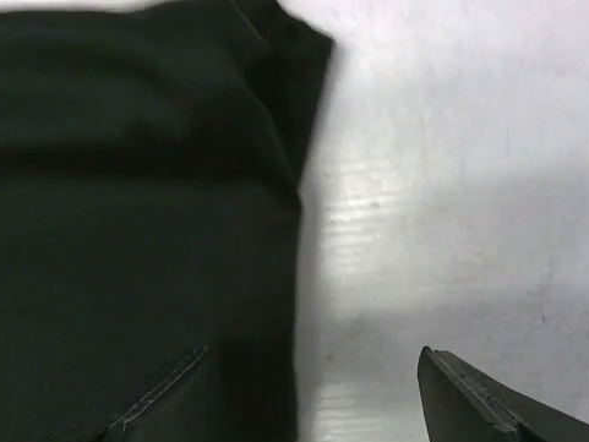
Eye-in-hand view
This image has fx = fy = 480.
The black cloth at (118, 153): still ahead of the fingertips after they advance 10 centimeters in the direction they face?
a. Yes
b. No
b.
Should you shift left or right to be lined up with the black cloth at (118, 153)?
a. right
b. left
b.
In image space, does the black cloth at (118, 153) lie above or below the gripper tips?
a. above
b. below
a.
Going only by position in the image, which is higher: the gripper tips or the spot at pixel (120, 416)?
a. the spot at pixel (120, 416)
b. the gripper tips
b.
